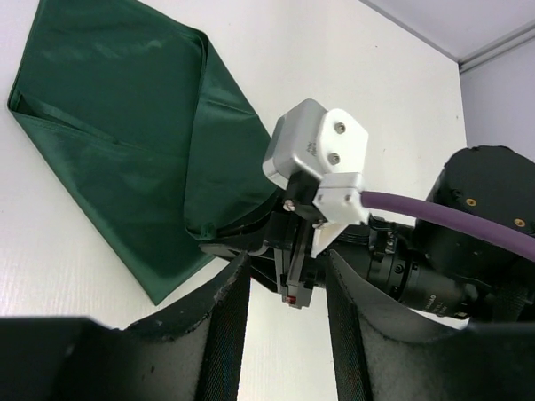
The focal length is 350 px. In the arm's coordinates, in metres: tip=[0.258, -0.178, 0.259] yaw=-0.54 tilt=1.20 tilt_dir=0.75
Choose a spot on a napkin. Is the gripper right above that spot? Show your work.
Napkin: pixel (115, 151)
Spot straight below the gripper: (143, 280)
Error right in the picture ≈ -0.039 m
Error up in the picture ≈ 0.127 m
Picture right, in the arm's axes = (cos(yaw), sin(yaw)) = (cos(-0.54), sin(-0.54)) = (0.858, -0.514)
Picture up, in the arm's axes = (-sin(yaw), cos(yaw)) = (0.514, 0.858)
Move = error right · picture right + error up · picture up = -0.039 · (0.858, -0.514) + 0.127 · (0.514, 0.858) = (0.032, 0.129) m
Target = tip + move = (0.258, -0.178) + (0.032, 0.129) = (0.290, -0.049) m
Length of the move = √(0.032² + 0.129²) = 0.133 m
Lined up (within 0.02 m)? 0.133 ≥ 0.02, so no
